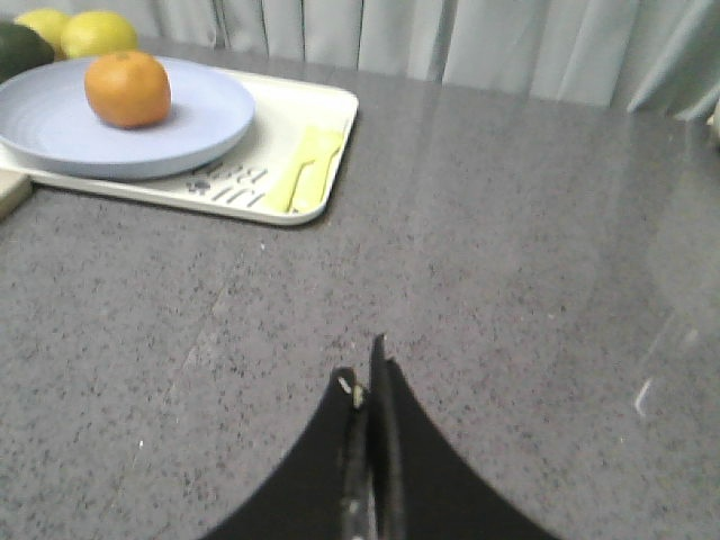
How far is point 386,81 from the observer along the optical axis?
0.709m

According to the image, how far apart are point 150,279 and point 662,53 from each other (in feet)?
2.094

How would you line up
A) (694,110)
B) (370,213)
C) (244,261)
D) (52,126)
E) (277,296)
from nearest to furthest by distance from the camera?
1. (277,296)
2. (244,261)
3. (370,213)
4. (52,126)
5. (694,110)

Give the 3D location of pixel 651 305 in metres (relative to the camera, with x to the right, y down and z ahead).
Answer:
(0.214, 0.035, 0.404)

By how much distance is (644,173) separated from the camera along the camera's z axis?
1.889ft

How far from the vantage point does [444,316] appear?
37.0 centimetres

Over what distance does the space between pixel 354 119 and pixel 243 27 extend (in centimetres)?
23.3

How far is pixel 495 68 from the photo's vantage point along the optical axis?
0.703 meters

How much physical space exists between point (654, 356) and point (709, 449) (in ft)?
0.225

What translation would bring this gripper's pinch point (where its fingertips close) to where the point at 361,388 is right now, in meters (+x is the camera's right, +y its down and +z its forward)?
(-0.002, -0.007, -0.013)

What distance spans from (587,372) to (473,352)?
7.1 cm

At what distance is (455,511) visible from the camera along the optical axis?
6.6 cm

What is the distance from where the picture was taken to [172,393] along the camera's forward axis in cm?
29.9

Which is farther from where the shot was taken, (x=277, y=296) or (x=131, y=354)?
(x=277, y=296)

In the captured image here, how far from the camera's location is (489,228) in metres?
0.462

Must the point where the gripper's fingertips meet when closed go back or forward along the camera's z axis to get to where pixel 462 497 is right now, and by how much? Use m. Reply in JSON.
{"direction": "back", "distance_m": 0.048}

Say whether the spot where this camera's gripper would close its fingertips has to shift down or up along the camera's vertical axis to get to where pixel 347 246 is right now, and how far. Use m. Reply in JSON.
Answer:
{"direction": "up", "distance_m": 0.039}

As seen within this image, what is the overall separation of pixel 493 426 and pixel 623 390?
92 mm

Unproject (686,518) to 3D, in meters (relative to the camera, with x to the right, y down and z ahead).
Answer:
(0.162, 0.128, 0.273)

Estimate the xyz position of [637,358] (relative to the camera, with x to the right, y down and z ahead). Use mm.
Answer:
(180, 65, 358)

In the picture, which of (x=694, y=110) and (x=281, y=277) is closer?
(x=281, y=277)

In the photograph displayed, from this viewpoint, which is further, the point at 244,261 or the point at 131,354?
the point at 244,261

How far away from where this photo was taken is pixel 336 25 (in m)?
0.704

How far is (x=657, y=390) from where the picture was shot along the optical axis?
0.338m

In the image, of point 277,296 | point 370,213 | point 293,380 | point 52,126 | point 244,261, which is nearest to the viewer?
point 293,380

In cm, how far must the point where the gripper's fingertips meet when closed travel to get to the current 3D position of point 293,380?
20.3

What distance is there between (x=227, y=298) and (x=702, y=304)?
0.342 m
